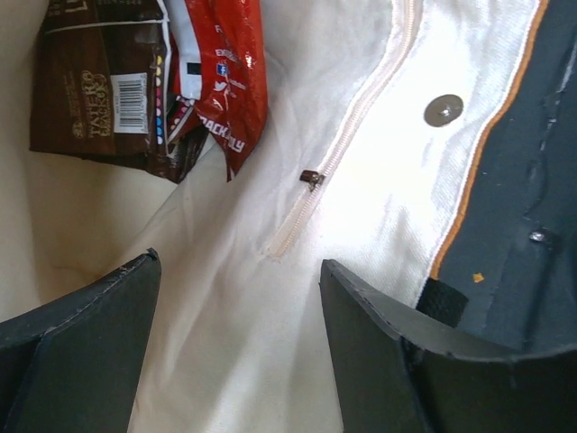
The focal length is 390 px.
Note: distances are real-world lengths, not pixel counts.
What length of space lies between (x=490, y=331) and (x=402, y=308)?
0.25 metres

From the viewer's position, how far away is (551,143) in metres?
0.31

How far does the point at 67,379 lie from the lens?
0.07 meters

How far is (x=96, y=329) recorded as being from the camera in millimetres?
88

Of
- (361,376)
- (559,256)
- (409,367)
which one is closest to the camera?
(409,367)

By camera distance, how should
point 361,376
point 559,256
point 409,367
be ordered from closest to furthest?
point 409,367 < point 361,376 < point 559,256

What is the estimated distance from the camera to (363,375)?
0.308 ft

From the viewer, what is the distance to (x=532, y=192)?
0.31 metres

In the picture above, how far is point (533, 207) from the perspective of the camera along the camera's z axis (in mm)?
310

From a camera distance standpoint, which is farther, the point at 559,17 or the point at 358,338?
the point at 559,17

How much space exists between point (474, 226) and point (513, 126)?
8.3cm

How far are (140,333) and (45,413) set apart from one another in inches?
2.25

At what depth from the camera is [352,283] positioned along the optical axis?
0.12 metres

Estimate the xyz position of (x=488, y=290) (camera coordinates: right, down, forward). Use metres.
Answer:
(0.151, 0.056, 0.309)

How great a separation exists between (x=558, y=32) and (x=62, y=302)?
383 mm

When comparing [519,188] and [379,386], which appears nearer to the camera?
[379,386]

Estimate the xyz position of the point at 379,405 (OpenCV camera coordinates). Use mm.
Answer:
(19, 40, 83)

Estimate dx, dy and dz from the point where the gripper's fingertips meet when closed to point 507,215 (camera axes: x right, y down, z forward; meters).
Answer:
(0.185, -0.020, 0.164)

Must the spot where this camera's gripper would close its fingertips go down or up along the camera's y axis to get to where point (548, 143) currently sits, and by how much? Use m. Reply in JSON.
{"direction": "up", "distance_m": 0.074}

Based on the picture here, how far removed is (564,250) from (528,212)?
3.6cm

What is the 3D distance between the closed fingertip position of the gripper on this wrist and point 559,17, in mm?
332

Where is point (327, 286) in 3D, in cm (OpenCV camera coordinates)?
(1.3, 2.4, 13.6)

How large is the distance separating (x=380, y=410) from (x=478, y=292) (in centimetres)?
26.0

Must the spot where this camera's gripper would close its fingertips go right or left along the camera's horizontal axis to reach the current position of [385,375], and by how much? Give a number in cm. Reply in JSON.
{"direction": "right", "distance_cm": 3.9}

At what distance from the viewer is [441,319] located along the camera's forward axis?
310 mm

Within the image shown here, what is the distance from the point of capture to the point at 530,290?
0.30 m

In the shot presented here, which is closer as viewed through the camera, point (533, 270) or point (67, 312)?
point (67, 312)
